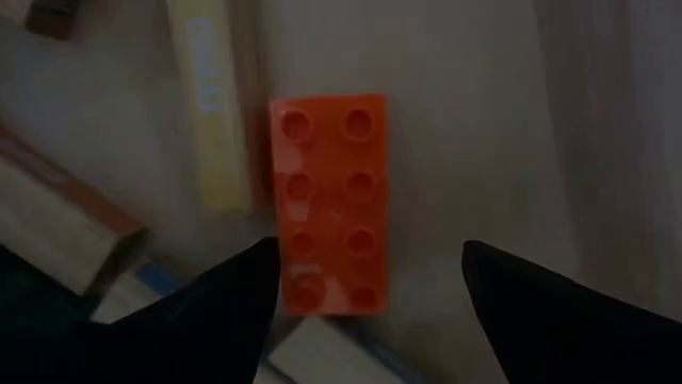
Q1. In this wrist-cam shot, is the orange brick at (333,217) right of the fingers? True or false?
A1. False

